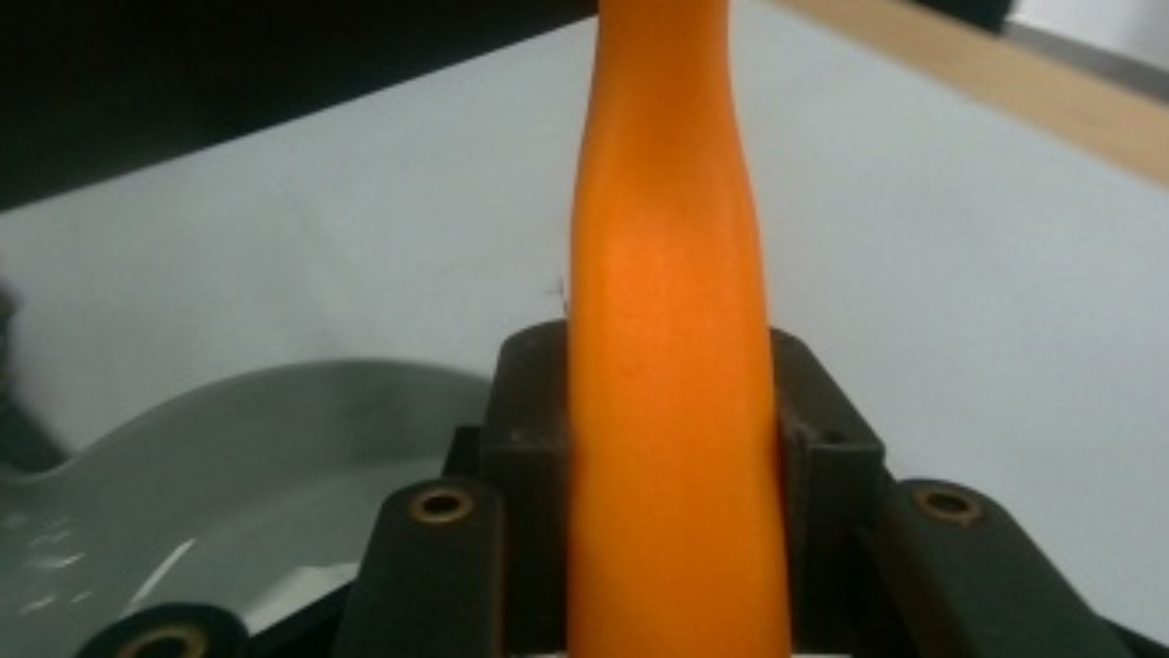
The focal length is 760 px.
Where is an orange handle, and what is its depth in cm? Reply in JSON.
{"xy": [680, 642], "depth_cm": 7.2}
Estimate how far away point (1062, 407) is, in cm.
23.8
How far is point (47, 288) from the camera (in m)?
0.32
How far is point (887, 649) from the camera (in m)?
0.07
